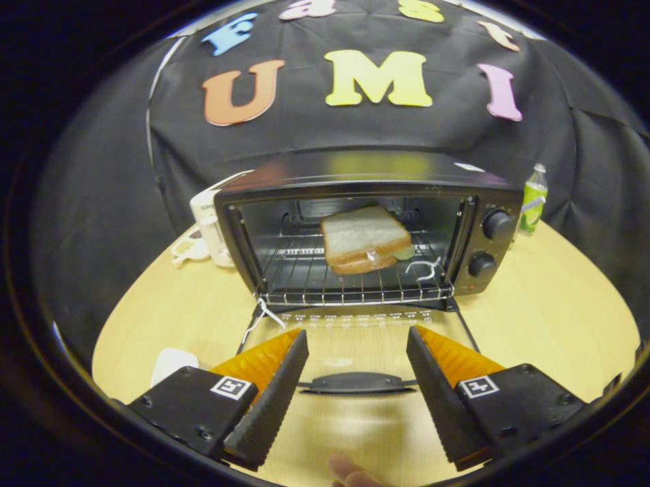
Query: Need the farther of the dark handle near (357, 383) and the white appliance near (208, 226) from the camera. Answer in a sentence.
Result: The more distant is the white appliance.
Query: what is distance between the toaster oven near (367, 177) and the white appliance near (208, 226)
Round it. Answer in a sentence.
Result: I'd say 29 centimetres.
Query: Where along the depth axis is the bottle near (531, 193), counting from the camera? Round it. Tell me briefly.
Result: Roughly 31 centimetres from the viewpoint.
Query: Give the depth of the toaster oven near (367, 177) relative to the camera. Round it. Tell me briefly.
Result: 19 centimetres.
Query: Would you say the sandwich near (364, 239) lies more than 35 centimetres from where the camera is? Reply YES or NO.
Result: NO
